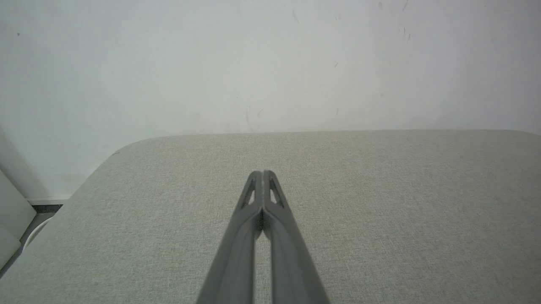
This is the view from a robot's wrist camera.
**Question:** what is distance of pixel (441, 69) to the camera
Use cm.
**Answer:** 56.9

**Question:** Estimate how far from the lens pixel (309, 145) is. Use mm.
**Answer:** 391

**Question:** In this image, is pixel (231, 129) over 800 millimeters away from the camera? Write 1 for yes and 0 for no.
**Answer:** 0

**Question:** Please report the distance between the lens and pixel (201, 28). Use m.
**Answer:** 0.476

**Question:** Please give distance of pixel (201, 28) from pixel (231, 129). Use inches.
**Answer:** 10.7

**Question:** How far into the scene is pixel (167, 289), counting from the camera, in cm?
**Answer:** 19.0

